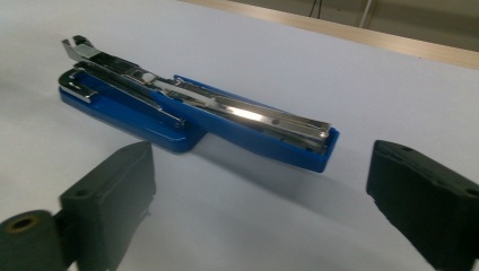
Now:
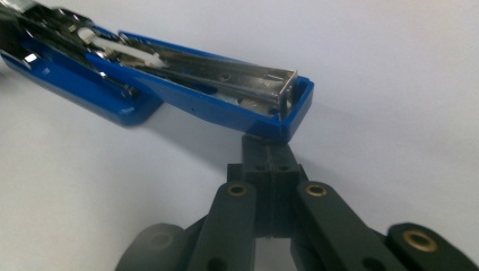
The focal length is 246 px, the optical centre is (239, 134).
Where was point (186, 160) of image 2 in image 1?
[232, 181]
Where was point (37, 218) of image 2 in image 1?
hidden
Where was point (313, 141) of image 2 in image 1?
[334, 166]
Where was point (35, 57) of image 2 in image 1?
[94, 92]
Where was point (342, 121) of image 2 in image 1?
[355, 151]
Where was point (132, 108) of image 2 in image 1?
[184, 138]
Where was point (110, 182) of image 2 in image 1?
[167, 199]
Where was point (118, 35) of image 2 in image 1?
[174, 79]
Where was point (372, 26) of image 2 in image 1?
[366, 79]
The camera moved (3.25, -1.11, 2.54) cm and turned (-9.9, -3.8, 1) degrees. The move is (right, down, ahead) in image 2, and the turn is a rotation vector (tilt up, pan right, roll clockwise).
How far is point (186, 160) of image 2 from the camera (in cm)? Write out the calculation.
Same point in image 1: (232, 181)
Lens distortion: small
Corrected for the turn = (232, 181) rotated by (9.9, 3.8, -1) degrees = (249, 138)
Parallax in x = 249 − 186 = 63 px
Pixels from centre = 249 − 239 = 10 px
Depth = (focal length × move right − pixels from centre × move ahead) ÷ parallax = (246 × 3.25 − 10 × 2.54) ÷ 63 = (799.5 − 25.4) ÷ 63 = 774.1 ÷ 63 = 12.3 cm
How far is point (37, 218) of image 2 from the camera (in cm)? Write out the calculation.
Same point in image 1: hidden, so can't triangulate
Depth ≈ 11.2 cm
